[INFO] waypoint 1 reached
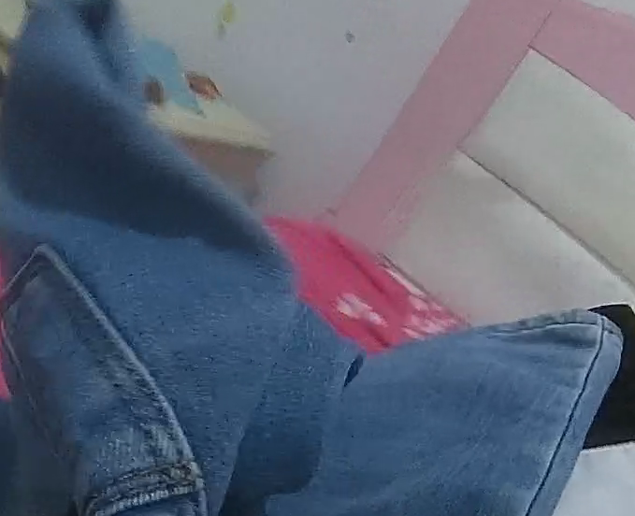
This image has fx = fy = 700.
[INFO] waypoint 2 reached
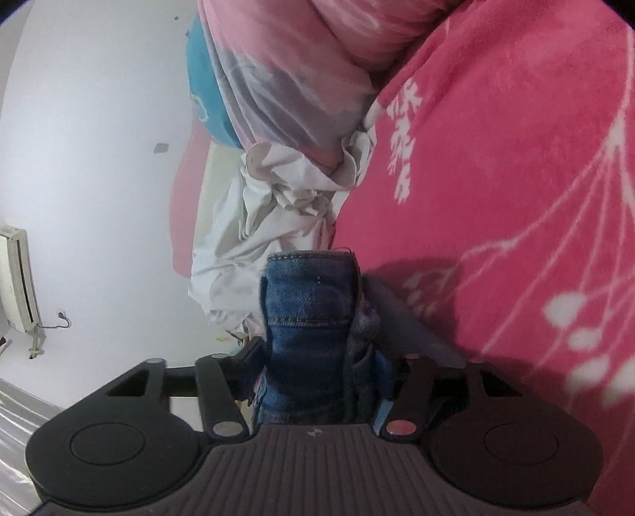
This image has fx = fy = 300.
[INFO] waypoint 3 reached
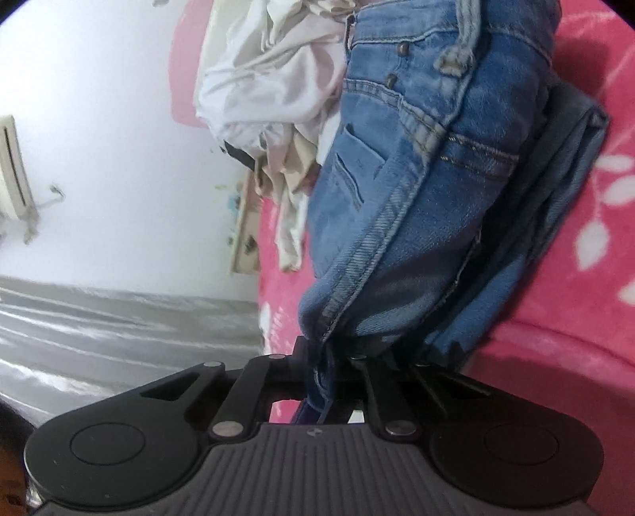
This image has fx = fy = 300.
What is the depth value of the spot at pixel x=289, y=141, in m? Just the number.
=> 0.433
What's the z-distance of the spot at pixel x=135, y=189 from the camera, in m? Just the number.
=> 1.394
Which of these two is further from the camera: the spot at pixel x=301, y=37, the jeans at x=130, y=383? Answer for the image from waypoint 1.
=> spot at pixel x=301, y=37
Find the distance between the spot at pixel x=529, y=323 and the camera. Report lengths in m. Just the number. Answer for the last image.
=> 0.111
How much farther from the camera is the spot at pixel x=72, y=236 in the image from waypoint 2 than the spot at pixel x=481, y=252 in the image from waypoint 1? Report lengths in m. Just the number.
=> 0.331
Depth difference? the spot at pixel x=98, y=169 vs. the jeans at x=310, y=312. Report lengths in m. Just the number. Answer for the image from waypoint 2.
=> 1.097
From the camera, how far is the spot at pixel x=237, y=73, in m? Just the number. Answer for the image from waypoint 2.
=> 0.272
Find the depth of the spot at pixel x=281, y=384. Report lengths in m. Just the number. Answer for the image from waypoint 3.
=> 0.091
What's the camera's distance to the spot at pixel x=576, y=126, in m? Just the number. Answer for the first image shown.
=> 0.952
